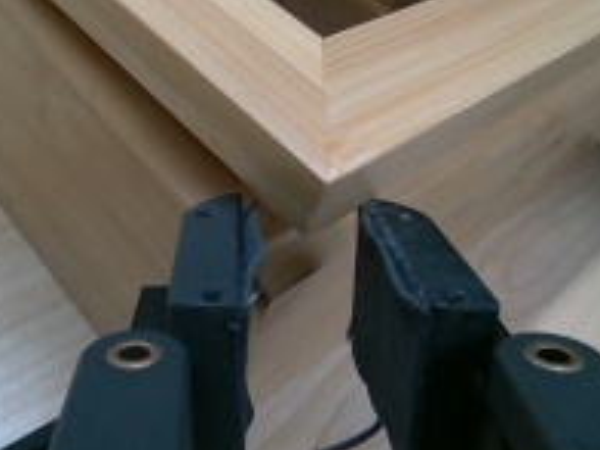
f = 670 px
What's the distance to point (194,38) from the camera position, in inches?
3.8 in
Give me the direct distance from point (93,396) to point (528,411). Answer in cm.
4.1 cm
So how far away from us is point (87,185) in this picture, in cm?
13.4 cm
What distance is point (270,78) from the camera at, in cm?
9.4 cm
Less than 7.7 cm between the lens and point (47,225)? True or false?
false
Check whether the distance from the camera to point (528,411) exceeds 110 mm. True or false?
false
